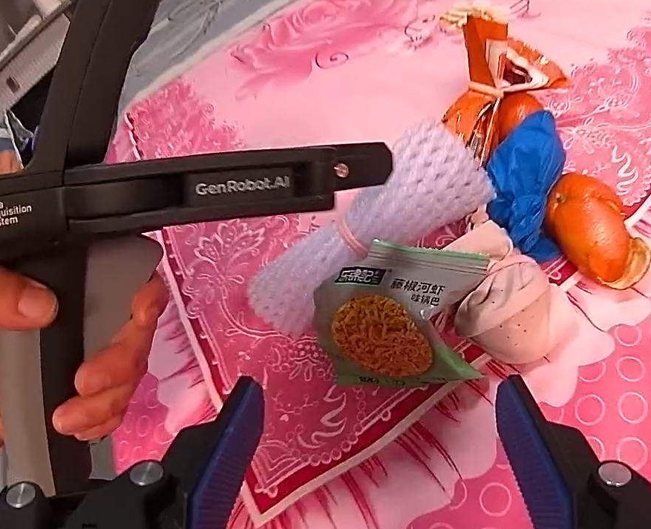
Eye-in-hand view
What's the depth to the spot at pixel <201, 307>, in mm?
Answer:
~327 mm
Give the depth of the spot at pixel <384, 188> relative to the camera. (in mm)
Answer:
~224 mm
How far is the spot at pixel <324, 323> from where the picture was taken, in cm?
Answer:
~21.0 cm
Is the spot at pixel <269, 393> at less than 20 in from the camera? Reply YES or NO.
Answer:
YES
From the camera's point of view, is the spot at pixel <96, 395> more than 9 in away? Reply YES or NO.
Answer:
NO
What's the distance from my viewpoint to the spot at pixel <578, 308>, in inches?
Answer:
~8.1 in
